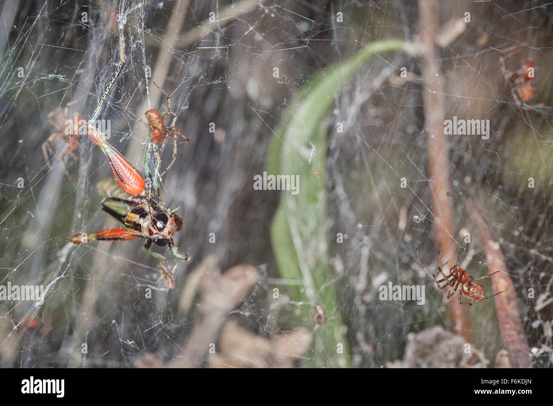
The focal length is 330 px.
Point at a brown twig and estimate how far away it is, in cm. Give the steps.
Position in the image: (503, 299)
Endpoints: (471, 198), (523, 367)
Span in the image = √((523 − 471)² + (367 − 198)²) = 177 px
Physical span ≈ 2.1 cm
Distance from the camera = focal length × physical span / span in the image = 330 × 2.1 / 177 = 3.9 cm
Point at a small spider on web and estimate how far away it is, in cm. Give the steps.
Position in the image: (162, 130)
Endpoints: (154, 82), (167, 170)
Span in the image = √((167 − 154)² + (170 − 82)²) = 89 px
Physical span ≈ 1.0 cm
Distance from the camera = focal length × physical span / span in the image = 330 × 1.0 / 89 = 3.7 cm
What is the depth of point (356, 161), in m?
0.040
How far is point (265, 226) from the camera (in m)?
0.040
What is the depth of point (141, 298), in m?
0.040
